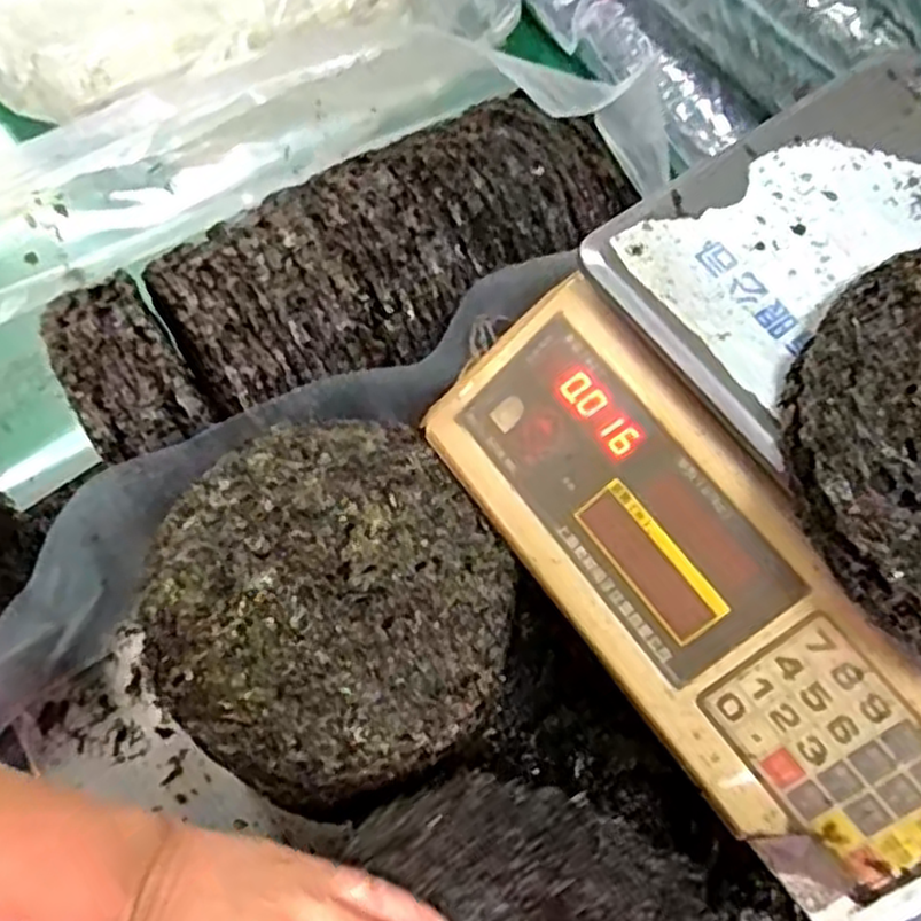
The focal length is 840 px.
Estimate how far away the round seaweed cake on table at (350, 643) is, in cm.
45.6
